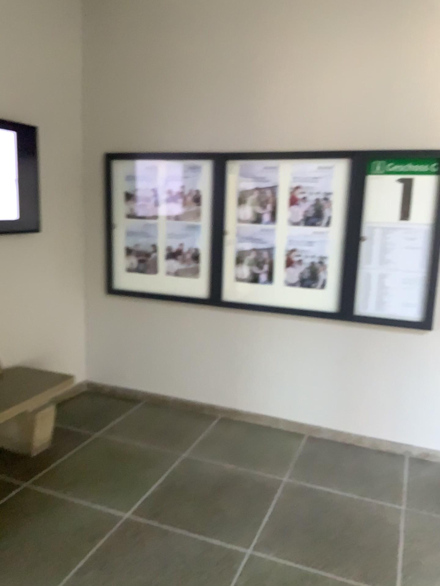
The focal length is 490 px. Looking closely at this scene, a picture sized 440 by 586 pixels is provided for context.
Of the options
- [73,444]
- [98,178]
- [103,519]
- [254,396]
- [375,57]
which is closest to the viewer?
[103,519]

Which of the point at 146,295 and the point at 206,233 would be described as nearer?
the point at 206,233

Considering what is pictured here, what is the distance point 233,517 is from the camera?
102 inches

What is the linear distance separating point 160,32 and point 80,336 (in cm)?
251

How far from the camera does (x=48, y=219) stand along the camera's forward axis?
370cm

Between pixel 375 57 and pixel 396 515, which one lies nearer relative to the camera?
pixel 396 515

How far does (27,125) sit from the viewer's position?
3363 millimetres

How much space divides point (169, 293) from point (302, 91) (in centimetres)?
175

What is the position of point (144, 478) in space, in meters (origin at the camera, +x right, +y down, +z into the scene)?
(-0.44, 1.14, 2.93)

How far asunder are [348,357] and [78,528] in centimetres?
201

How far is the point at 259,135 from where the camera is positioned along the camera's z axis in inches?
136

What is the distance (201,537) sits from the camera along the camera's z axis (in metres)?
2.44

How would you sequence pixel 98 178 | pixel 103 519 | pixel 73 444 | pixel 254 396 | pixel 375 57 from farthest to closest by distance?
pixel 98 178, pixel 254 396, pixel 73 444, pixel 375 57, pixel 103 519

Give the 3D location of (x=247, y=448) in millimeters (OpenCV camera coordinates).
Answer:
(191, 1093, 3324)

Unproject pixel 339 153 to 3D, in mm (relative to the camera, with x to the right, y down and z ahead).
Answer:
(791, -878, 3252)

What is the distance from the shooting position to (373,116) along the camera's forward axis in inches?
124

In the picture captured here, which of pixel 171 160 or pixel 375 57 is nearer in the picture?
pixel 375 57

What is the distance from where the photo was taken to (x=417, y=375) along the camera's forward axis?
10.8 ft

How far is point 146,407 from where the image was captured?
391 cm

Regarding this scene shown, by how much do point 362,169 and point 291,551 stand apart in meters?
2.28

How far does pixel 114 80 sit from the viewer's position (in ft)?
12.5

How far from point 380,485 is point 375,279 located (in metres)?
1.29

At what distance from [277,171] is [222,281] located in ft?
2.93
